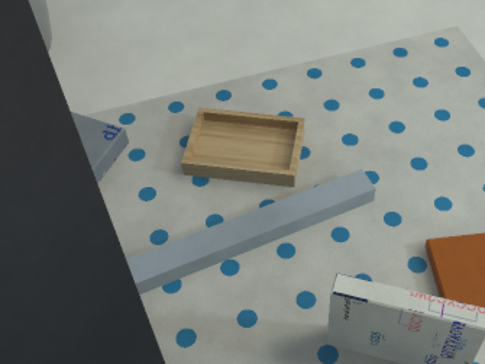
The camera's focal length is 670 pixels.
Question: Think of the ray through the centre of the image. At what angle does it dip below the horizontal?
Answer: Roughly 51 deg

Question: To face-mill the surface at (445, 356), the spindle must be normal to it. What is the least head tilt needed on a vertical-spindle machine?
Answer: Roughly 90 deg

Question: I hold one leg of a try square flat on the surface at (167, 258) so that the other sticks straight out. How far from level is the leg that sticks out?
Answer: Roughly 90 deg

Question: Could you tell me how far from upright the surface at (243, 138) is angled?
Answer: Roughly 90 deg

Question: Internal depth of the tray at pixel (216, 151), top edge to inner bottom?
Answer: Roughly 0.8 cm

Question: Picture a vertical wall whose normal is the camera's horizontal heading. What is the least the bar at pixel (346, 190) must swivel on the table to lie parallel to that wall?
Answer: Roughly 23 deg

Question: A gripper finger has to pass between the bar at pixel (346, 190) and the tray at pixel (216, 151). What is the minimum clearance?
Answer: Roughly 1.3 cm

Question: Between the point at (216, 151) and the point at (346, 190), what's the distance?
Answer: Roughly 8.9 cm

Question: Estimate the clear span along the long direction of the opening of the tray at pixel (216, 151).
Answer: Roughly 6.2 cm

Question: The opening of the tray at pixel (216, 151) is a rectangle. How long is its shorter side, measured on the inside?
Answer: Roughly 4.0 cm

